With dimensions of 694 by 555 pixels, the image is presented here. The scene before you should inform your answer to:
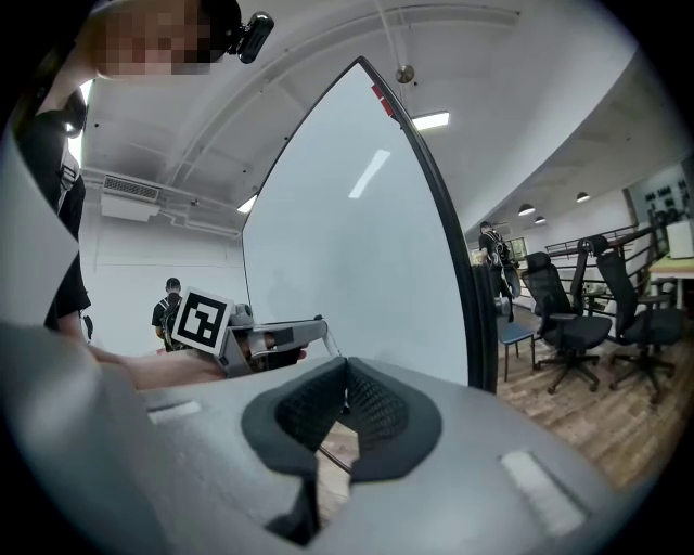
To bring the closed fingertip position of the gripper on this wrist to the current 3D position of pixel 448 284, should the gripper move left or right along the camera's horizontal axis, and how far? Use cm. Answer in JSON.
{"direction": "right", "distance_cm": 14.0}

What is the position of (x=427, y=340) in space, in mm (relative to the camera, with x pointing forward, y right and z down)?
(221, 120, 96)

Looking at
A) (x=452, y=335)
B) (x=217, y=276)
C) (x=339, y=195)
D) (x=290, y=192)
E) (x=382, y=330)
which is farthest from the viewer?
(x=217, y=276)

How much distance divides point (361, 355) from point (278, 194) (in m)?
0.600

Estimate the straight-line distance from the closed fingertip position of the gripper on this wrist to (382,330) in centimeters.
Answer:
19.1

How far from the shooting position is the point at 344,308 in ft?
1.133

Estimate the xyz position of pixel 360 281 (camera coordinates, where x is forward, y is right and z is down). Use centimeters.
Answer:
(30.7, 2.5, 0.8)

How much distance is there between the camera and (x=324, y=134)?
13.31 inches

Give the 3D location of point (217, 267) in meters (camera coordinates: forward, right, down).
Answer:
(3.087, -2.911, -0.220)

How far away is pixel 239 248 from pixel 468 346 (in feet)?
14.763

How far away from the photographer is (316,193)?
380mm

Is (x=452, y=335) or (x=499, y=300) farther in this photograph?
(x=452, y=335)

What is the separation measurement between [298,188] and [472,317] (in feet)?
1.675

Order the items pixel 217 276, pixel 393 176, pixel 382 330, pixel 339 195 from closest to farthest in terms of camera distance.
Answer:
pixel 393 176, pixel 382 330, pixel 339 195, pixel 217 276

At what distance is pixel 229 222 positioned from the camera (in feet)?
10.415

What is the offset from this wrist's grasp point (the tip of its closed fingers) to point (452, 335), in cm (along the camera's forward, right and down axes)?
(8.8, 15.1, 2.7)

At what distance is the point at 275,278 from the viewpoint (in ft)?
2.019

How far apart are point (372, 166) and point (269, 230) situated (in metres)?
0.525

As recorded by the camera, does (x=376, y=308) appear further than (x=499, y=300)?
Yes

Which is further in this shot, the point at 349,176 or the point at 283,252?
the point at 283,252

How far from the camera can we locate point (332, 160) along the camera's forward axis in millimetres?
329

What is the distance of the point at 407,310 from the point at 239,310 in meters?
0.249

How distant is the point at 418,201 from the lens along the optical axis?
8.37 inches

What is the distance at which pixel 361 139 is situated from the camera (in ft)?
0.870

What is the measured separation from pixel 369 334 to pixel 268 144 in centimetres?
334.8

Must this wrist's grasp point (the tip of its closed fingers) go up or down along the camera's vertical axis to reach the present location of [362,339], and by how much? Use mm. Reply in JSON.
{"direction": "down", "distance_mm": 74}

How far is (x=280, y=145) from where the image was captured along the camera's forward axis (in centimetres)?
228.0
